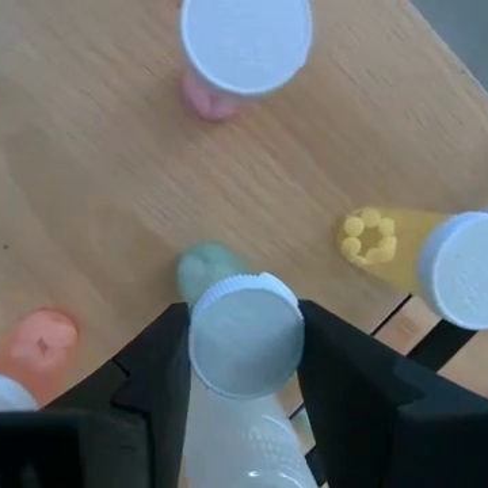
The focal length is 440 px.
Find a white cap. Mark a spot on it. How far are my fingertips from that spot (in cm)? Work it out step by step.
Where the fingertips would meet: at (248, 320), depth ~ 10.9 cm
White cap: at (481, 265), depth ~ 9.7 cm
Ahead = object depth - fingertip depth = 9.7 - 10.9 = -1.2 cm
Right of the fingertips ~ 5.1 cm
Down from the fingertips ~ -1.4 cm
Distance = sqrt(ahead**2 + right**2 + down**2) = sqrt((-1.2)**2 + 5.1**2 + (-1.4)**2) = 5.4 cm
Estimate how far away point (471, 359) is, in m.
0.34
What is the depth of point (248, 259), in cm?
15.6
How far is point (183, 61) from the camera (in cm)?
14.5
